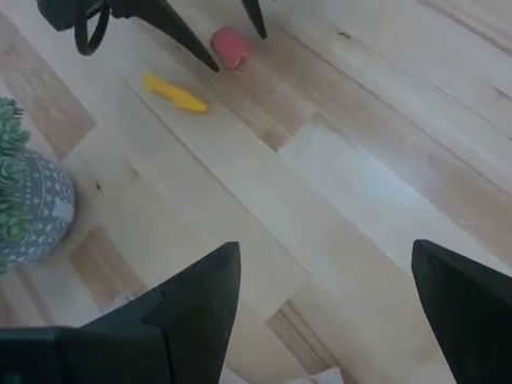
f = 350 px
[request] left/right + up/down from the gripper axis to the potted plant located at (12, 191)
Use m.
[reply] It's 0.193 meters to the left and 0.020 meters down in the gripper's frame.
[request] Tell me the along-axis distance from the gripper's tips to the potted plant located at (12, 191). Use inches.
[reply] 4.4 inches or so.
